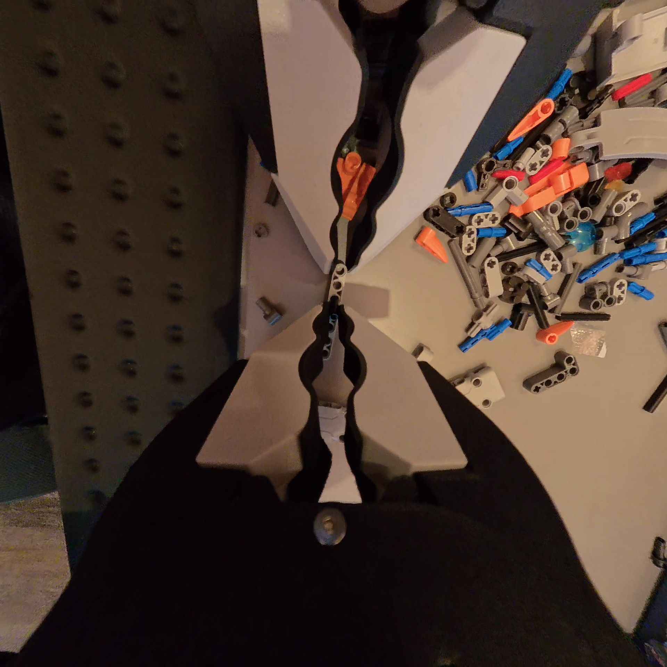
further back: the point at <181, 433> or the point at <354, 290>	point at <354, 290>
straight-line distance the point at <611, 47> to the point at <354, 290> (centimetres)	15.7
the point at <601, 333> depth estimate (centimetres)	17.2
the point at <611, 47> distance from viewpoint (centimetres)	12.5
the point at <40, 429> camera distance (centimetres)	27.2
the point at <435, 173> z-depth (centimetres)	9.7
depth at the point at <290, 172> (centimetres)	9.4
